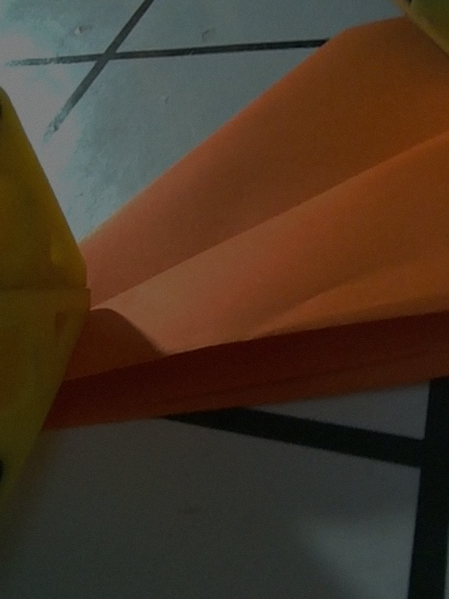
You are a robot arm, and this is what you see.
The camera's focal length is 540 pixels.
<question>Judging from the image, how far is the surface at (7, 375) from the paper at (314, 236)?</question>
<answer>2.0 inches</answer>
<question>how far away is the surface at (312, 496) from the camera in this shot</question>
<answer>2.7 inches</answer>
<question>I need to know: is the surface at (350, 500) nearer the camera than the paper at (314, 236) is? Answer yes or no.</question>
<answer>yes</answer>
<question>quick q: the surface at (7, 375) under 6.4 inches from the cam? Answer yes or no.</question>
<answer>yes</answer>
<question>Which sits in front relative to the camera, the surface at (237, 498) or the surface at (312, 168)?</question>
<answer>the surface at (237, 498)</answer>
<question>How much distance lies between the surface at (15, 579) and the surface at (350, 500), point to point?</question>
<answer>1.8 inches</answer>
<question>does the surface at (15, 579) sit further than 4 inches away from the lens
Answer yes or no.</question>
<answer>no</answer>
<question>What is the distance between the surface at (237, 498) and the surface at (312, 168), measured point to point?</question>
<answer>2.5 inches</answer>
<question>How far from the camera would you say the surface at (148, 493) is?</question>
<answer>3.0 inches</answer>
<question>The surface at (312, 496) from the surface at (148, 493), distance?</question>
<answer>0.9 inches</answer>
